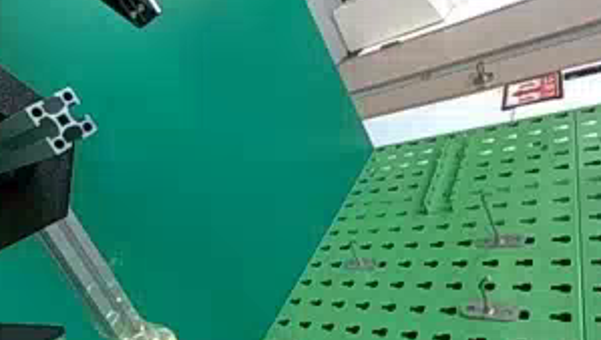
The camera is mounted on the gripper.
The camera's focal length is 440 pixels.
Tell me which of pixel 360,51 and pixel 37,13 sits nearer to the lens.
pixel 37,13

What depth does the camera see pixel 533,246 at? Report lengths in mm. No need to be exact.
708 millimeters

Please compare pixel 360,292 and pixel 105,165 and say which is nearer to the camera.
pixel 105,165

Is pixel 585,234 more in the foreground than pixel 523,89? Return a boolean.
true

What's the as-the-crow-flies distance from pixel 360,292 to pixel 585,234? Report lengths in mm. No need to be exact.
370 millimeters

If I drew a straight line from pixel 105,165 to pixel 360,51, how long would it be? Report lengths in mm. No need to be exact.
2437 millimeters

